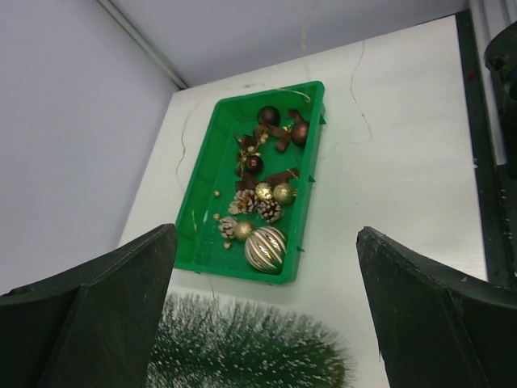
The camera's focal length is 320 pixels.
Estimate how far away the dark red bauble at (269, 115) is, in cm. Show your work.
True span ≈ 4.4 cm
Endpoints: (258, 115), (279, 115)
Apparent span = 279 − 258 = 21 px
Distance from the camera = focal length × true span ÷ apparent span = 320 × 4.4 ÷ 21 = 67.0 cm
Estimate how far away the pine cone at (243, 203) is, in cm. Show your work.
True span ≈ 4.2 cm
Endpoints: (243, 190), (243, 212)
Apparent span = 212 − 190 = 22 px
Distance from the camera = focal length × true span ÷ apparent span = 320 × 4.2 ÷ 22 = 61.1 cm
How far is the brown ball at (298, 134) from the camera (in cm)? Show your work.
True span ≈ 4.5 cm
Endpoints: (297, 145), (301, 121)
Apparent span = √((301 − 297)² + (145 − 121)²) = 24 px
Distance from the camera = focal length × true span ÷ apparent span = 320 × 4.5 ÷ 24 = 60.0 cm
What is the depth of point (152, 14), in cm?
75.8
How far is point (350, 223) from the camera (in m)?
0.495
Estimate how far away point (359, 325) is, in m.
0.425
